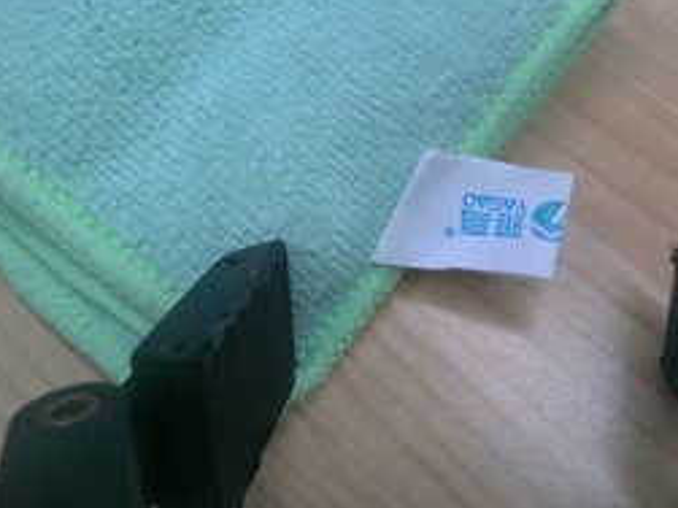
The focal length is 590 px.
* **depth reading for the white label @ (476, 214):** 107 mm.
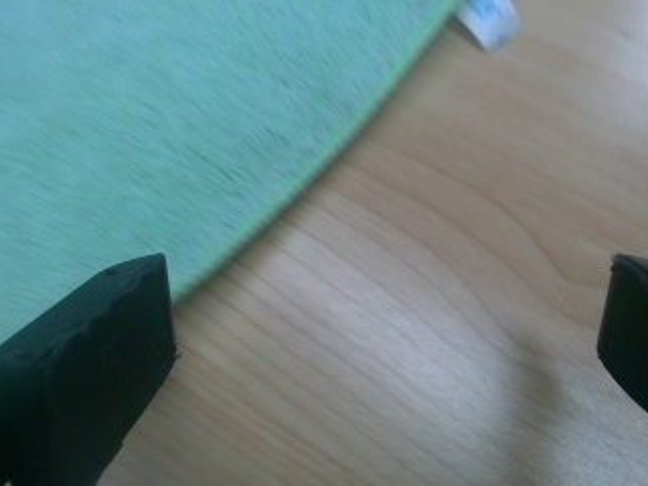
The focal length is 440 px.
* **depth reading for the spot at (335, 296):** 121 mm.
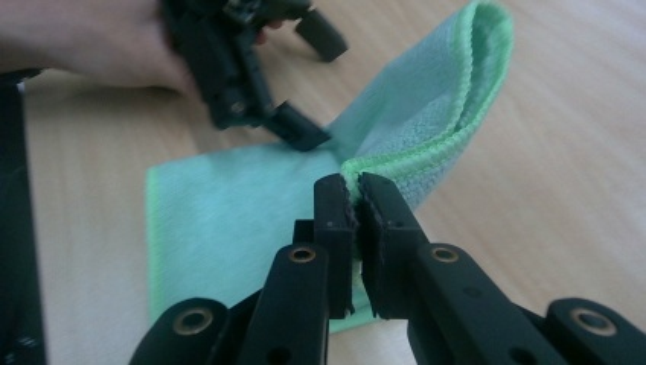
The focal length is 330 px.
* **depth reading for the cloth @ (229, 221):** 201 mm.
